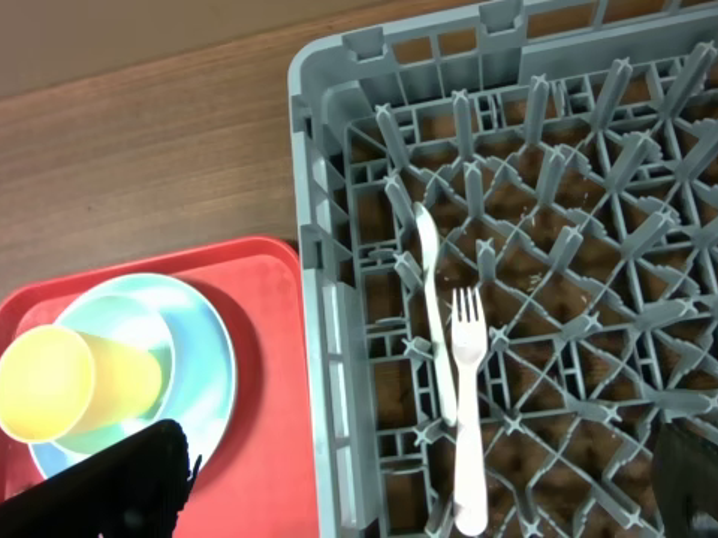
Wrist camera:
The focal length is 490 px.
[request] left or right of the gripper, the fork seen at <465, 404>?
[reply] right
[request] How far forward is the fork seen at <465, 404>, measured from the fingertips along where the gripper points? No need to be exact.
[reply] around 0.18 metres
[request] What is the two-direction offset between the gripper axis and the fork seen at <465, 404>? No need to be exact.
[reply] right 0.03 metres; down 0.15 metres
